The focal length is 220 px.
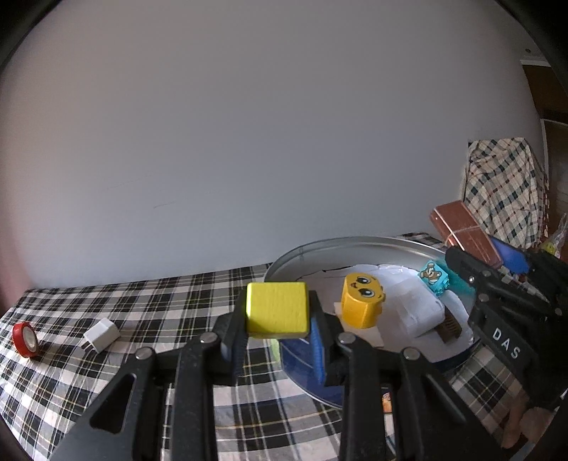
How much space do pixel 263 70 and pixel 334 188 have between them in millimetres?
261

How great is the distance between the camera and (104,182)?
0.297 m

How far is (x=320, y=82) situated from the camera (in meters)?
0.319

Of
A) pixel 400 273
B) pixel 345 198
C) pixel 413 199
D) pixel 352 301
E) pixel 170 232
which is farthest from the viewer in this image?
pixel 413 199

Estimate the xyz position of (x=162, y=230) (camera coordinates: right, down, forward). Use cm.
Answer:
(-20.7, -2.3, 35.4)

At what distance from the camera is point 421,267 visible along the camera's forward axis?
11.22 inches

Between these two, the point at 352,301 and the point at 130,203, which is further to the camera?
the point at 130,203

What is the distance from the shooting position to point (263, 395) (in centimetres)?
15.9

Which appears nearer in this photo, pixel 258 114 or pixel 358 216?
pixel 258 114

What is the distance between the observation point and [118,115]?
263mm

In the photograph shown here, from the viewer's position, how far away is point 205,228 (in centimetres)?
37.1

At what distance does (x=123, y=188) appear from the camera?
0.312m

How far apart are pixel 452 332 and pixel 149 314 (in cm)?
39.8

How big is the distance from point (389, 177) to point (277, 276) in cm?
34.5

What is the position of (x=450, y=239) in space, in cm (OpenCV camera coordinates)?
(13.3, -0.3, 12.7)

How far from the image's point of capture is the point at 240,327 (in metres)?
0.084

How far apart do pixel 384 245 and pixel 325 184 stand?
0.519ft

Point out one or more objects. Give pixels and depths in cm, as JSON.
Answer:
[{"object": "centre-frame metal tray", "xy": [355, 245], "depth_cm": 32.9}, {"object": "yellow block", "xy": [277, 307], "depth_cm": 9.5}]
